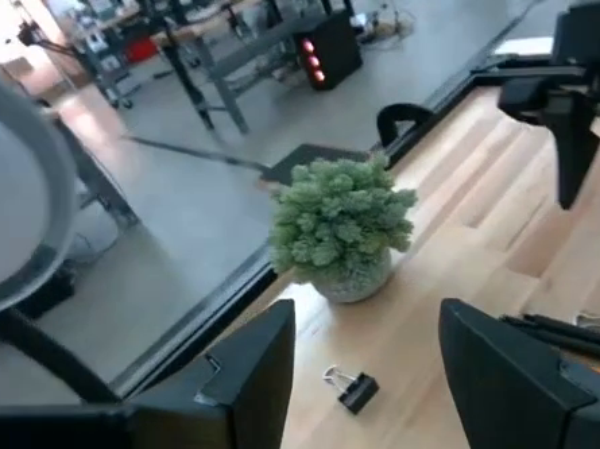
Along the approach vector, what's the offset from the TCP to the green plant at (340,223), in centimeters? 27.7cm.
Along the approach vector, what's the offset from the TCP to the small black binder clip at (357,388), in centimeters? 21.0cm.
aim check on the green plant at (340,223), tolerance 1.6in No.
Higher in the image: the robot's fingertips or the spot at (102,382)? The robot's fingertips.
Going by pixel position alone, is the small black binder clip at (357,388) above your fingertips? No.
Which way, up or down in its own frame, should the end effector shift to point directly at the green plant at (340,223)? Down.
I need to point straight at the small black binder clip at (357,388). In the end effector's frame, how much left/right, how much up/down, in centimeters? Right 0.8cm, down 18.5cm.
